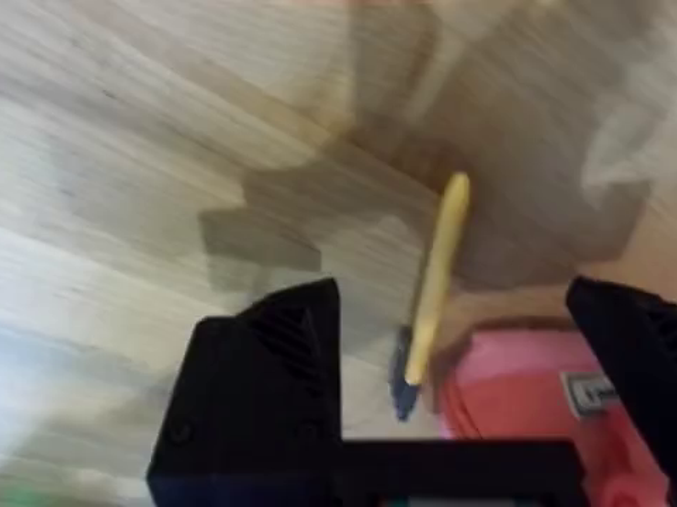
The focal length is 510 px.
<question>Straight-line distance, pixel (430, 431) to the pen at pixel (436, 275)?</question>
<answer>Estimated: 12.5 cm.</answer>
<question>Report the point-to-point distance between pixel (584, 169) and pixel (92, 395).</question>
<answer>It comes to 23.9 cm.</answer>
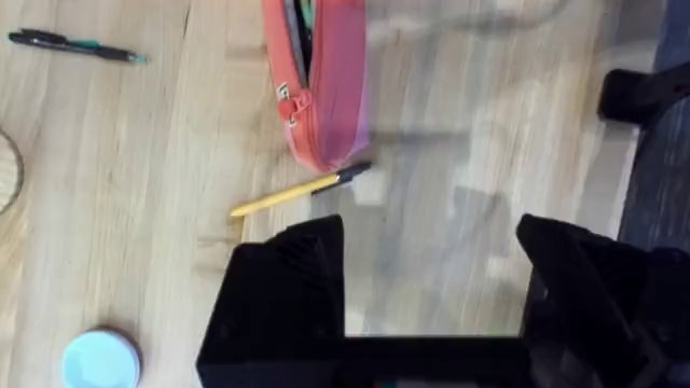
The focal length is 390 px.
<question>Straight-line distance, pixel (114, 293) to the zipper at pixel (288, 102)?</question>
<answer>Estimated: 28.5 cm.</answer>
<question>Report the point-to-point distance between pixel (526, 315) and pixel (109, 263).</question>
<answer>It comes to 42.4 cm.</answer>
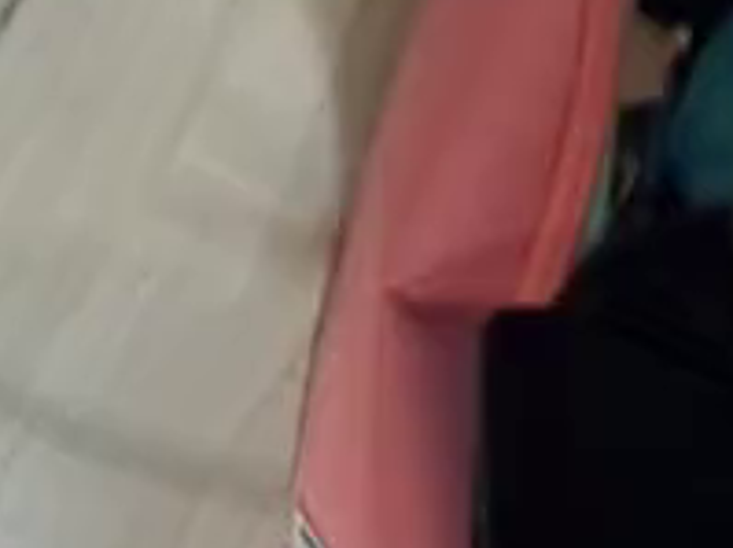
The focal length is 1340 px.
<question>Straight-line distance, the bag at pixel (440, 215) to pixel (709, 185)?</question>
<answer>Estimated: 7.1 cm.</answer>
<question>Report the point-to-point distance between pixel (454, 292) and pixel (31, 53).</question>
<answer>It comes to 11.3 cm.</answer>
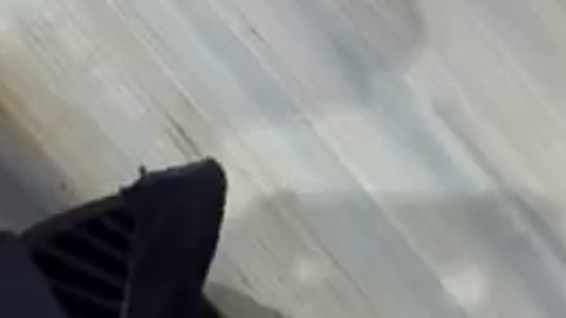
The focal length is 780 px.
<question>Straight-line distance, pixel (404, 26) to pixel (372, 75)?</question>
<answer>Estimated: 3.1 cm.</answer>
<question>Report the point-to-point distance between pixel (48, 191) and pixel (291, 35).</question>
<answer>It comes to 14.5 cm.</answer>
